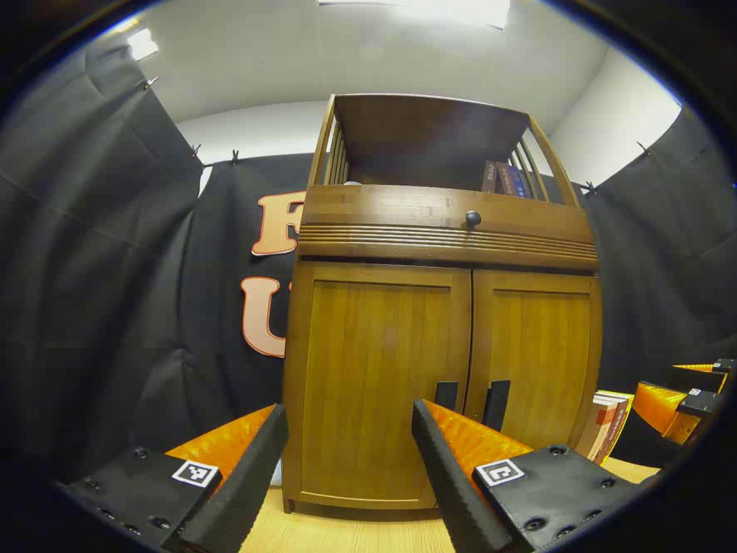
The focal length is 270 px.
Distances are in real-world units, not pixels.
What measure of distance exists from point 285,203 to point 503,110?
910mm

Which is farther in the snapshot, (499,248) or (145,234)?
(145,234)

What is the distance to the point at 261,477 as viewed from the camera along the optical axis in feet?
0.25

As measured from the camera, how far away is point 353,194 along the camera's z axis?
447 millimetres

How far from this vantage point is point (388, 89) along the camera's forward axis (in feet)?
6.33

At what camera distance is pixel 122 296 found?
0.60 m

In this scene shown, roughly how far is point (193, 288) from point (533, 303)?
1122mm

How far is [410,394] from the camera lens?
0.36 metres

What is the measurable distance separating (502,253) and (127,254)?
3.488ft

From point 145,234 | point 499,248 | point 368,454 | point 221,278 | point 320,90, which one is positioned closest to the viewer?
point 368,454

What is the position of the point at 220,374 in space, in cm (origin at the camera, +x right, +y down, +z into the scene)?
(-59.7, 45.5, 89.6)

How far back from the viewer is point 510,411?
318mm

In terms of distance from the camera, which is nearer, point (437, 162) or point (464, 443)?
point (464, 443)

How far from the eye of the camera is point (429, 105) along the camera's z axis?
624 mm

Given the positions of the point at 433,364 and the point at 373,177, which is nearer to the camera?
the point at 433,364

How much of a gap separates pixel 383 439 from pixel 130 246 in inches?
38.99

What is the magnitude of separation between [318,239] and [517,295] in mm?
336

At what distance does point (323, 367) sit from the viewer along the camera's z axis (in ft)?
1.22

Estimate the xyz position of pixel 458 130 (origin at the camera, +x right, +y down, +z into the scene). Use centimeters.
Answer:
(29.7, -53.0, 70.3)

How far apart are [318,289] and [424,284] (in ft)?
0.53

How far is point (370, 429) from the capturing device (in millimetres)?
343

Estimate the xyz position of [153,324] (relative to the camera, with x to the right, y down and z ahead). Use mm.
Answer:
(-786, 196, 732)

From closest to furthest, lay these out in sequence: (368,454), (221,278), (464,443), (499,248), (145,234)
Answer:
(464,443)
(368,454)
(499,248)
(145,234)
(221,278)
